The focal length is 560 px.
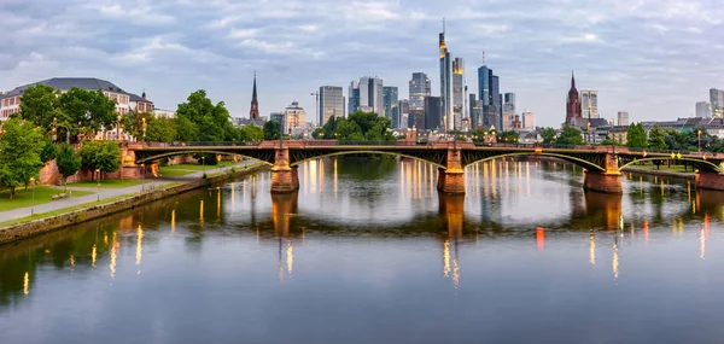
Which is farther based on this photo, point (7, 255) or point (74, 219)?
point (74, 219)

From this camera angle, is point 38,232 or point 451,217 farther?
point 451,217

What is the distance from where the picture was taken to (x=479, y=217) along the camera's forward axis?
218ft

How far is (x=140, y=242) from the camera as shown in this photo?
1975 inches

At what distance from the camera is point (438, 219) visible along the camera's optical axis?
2589 inches

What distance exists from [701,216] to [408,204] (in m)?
36.9

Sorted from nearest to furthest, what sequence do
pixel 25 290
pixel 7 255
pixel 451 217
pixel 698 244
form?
pixel 25 290 → pixel 7 255 → pixel 698 244 → pixel 451 217

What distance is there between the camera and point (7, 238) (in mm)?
44688

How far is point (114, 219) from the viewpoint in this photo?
6053 centimetres

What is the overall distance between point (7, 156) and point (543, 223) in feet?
194

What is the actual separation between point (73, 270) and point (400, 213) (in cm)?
4058

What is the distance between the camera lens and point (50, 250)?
1754 inches

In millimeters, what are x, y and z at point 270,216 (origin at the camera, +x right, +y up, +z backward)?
(-10950, -5366, -66875)

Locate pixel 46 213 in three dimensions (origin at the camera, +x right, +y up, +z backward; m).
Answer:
(-29.74, -3.87, -52.44)

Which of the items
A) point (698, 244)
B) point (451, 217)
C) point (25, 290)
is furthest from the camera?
point (451, 217)

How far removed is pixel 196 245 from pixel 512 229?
105 ft

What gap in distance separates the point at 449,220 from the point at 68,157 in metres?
49.6

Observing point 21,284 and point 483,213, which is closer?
point 21,284

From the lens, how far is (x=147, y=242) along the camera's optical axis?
50438 mm

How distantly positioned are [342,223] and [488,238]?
54.8 ft

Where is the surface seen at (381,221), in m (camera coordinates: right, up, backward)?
(2.29, -5.69, -63.94)

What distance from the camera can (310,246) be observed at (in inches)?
1941

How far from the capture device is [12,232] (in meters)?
45.1
